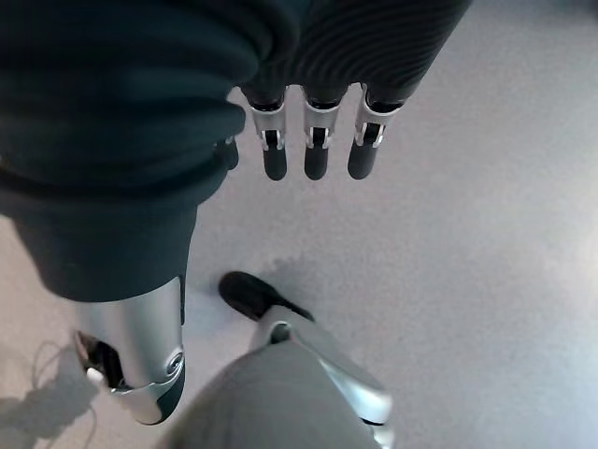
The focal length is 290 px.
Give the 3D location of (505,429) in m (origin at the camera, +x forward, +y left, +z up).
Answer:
(0.529, -0.396, -0.345)

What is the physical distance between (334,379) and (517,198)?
587mm

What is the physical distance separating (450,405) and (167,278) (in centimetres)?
62.9

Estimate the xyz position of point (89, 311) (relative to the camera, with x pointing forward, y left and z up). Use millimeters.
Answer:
(86, 57, -21)

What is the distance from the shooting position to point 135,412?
124 mm

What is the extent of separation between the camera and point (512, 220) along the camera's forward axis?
0.59 metres

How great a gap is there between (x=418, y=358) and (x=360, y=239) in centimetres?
24.2

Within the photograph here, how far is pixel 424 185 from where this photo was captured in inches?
23.46

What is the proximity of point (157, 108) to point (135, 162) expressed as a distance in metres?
0.01

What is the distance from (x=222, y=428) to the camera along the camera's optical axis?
15.4cm

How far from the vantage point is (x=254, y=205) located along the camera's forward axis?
1.913ft

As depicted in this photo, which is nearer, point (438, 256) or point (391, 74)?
point (391, 74)

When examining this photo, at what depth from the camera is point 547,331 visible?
21.96 inches

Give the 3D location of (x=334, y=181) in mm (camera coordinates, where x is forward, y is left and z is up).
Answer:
(594, -98, 115)

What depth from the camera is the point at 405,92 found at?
0.357 ft

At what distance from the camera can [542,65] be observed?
0.64 m

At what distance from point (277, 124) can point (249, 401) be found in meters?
0.16

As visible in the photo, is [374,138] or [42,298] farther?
[42,298]

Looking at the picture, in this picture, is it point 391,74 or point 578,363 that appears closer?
point 391,74

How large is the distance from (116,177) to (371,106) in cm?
10.9

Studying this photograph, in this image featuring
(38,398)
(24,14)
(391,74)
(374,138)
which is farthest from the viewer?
(38,398)

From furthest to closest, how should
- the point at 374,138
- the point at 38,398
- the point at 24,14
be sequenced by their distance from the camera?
the point at 38,398, the point at 374,138, the point at 24,14

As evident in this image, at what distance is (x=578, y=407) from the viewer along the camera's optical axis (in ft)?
1.76
